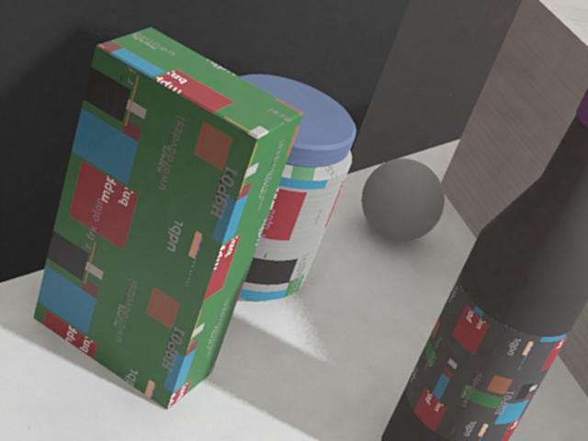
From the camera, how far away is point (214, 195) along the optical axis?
0.502m

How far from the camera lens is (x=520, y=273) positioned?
502 mm

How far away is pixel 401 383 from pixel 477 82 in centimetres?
149.1

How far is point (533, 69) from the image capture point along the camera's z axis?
2.503 feet

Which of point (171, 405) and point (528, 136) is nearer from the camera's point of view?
point (171, 405)

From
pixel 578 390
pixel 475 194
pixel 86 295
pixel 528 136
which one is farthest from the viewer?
pixel 475 194

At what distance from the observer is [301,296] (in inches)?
26.98

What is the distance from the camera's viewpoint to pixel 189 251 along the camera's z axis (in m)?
0.521

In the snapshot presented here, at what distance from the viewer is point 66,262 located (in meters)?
0.565

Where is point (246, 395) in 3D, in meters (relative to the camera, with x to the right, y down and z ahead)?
(-0.026, 0.095, 0.594)

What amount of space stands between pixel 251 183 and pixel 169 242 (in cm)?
5.4

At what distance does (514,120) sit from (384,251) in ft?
0.435

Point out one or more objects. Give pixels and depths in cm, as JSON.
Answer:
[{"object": "ball", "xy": [402, 199], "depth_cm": 73.7}]

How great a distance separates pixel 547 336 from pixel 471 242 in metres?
0.293

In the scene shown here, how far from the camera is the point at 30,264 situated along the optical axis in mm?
1175

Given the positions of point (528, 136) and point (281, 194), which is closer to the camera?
point (281, 194)

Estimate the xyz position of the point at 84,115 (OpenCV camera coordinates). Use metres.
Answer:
(-0.100, -0.050, 0.524)

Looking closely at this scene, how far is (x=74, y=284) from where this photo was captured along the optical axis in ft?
1.861
